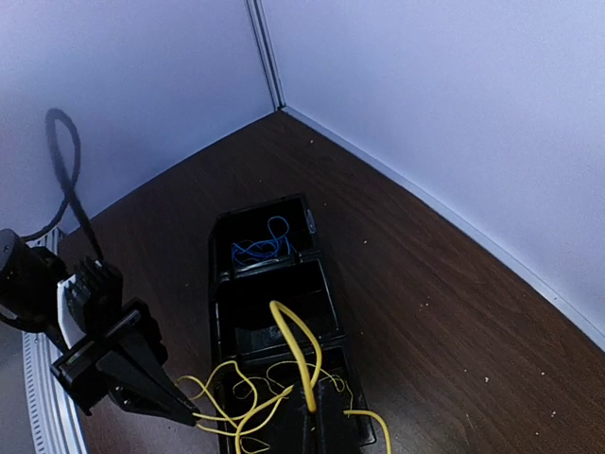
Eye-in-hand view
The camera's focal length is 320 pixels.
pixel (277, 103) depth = 35 inches.
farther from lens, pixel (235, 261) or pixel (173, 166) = Pixel (173, 166).
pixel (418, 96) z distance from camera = 18 inches.
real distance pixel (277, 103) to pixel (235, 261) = 22 inches.
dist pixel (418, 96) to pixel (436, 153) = 4 inches.
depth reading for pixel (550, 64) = 10 inches.
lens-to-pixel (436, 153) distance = 20 inches.
